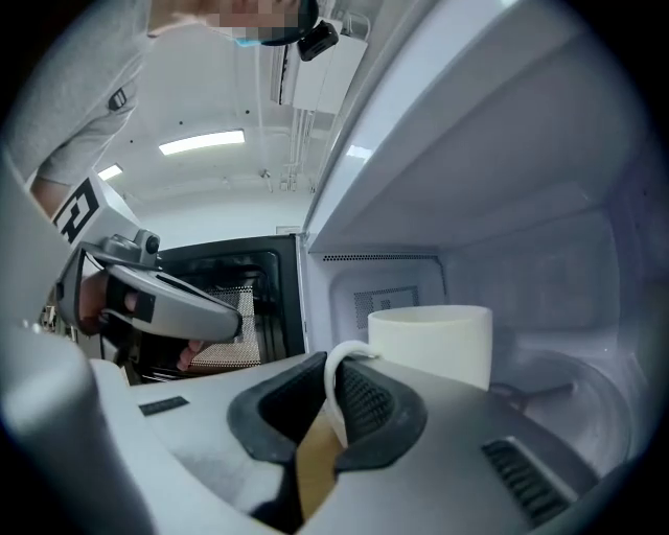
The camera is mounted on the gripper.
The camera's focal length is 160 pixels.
Would you say the white cup seen at (431, 340) is behind pixel (432, 286), depth-wise, from the camera's view? Answer: No
Report the depth value at pixel (340, 186). I need it in centimeters. A rough figure will do. Answer: Approx. 8 centimetres
If I'm looking through this camera, how far away is pixel (377, 275) (centimeters)? A rough figure will do. Answer: Approx. 23 centimetres
